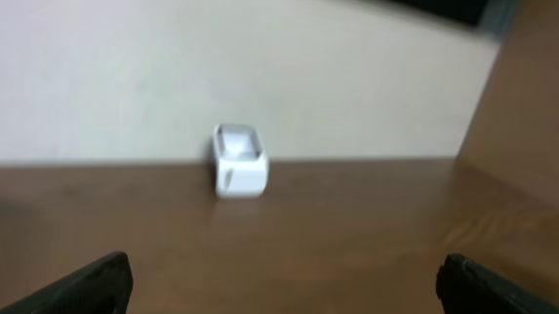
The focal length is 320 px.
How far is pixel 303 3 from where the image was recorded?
0.606 m

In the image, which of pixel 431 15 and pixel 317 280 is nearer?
pixel 317 280

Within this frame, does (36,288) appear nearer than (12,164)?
Yes

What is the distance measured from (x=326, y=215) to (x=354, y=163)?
29.8cm

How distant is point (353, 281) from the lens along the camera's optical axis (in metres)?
0.414

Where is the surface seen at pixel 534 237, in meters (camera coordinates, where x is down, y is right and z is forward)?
(0.166, 0.523, 0.636)

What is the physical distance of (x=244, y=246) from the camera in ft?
1.432

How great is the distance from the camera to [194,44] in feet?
1.821

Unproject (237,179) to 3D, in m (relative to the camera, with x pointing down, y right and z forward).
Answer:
(0.039, -0.071, 0.540)

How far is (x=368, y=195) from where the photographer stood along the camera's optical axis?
66.3cm

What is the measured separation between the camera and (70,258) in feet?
1.172

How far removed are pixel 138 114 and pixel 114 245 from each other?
25.9 cm

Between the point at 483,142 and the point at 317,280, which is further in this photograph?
the point at 483,142

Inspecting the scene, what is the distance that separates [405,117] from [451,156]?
297mm

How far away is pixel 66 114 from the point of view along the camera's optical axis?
51.7cm

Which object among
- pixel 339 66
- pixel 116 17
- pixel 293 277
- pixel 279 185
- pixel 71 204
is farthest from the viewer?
pixel 339 66

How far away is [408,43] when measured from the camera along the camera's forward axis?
75.4cm

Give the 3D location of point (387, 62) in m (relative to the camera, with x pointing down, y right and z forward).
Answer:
(-0.225, 0.259, 0.753)

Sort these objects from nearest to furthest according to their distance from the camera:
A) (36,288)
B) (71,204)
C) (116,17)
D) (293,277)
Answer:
(36,288), (293,277), (71,204), (116,17)

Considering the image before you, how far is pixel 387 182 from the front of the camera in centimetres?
74.5

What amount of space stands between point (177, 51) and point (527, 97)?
903 mm

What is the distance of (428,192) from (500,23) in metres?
0.560

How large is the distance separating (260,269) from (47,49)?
448 mm
